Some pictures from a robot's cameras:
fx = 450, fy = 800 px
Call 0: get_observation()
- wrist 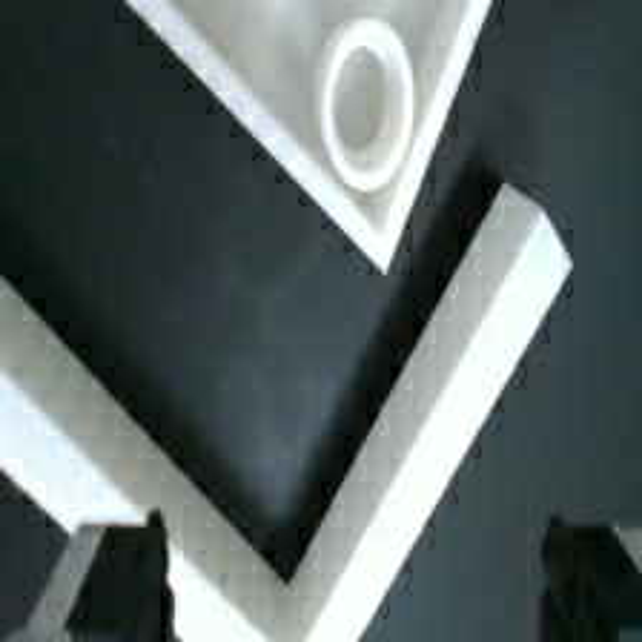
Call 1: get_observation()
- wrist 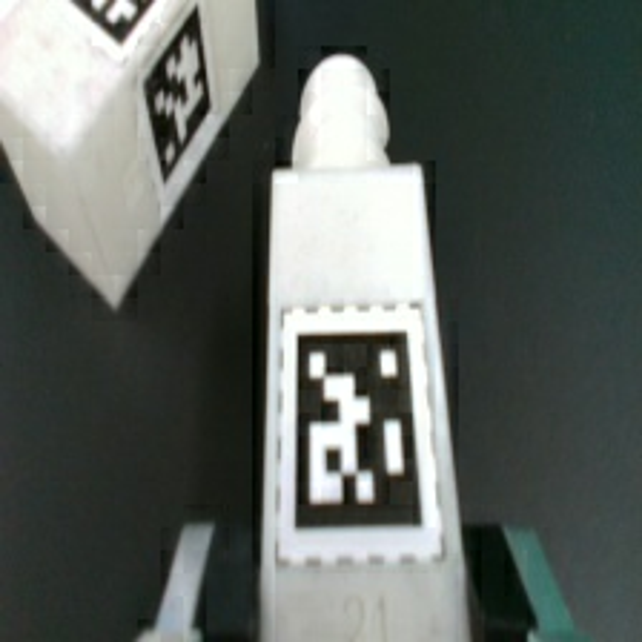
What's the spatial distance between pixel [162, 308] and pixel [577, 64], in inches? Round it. Estimated: 5 inches.
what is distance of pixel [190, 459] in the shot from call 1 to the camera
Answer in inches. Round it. Close to 4 inches.
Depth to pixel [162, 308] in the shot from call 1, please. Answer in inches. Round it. 5 inches or so.
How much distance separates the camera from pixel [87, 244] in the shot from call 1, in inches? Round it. About 4 inches.
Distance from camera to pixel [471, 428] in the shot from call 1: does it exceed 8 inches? No.
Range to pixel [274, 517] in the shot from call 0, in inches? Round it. I'd say 9 inches.
